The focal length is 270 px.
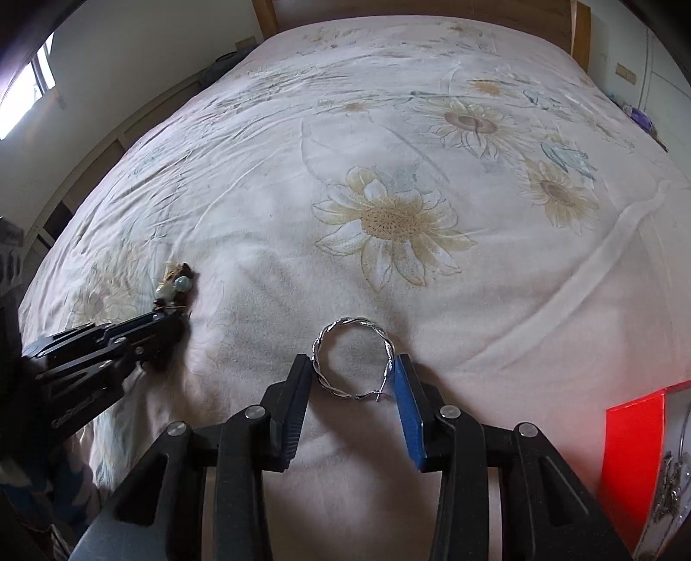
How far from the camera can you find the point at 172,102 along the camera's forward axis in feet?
3.33

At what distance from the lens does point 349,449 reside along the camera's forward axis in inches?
3.80

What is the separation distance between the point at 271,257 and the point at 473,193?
126 mm

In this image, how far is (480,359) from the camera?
102mm

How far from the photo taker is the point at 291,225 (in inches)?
6.08

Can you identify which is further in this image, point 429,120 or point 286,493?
point 429,120

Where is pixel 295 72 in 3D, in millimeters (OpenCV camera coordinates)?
(-129, -506, 440)

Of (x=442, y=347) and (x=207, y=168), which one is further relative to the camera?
(x=207, y=168)

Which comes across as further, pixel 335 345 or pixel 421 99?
pixel 421 99

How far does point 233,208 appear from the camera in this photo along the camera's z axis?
176 mm

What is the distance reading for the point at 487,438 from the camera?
63mm

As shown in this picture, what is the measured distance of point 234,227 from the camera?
0.17 meters

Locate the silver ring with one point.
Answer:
[352, 358]

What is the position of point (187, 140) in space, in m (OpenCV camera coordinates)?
(-0.244, -0.228, 0.291)

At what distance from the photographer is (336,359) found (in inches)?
4.53

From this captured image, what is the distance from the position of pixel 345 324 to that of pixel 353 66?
523 mm

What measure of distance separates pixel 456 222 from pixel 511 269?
1.57 inches

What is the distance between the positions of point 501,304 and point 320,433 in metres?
0.10
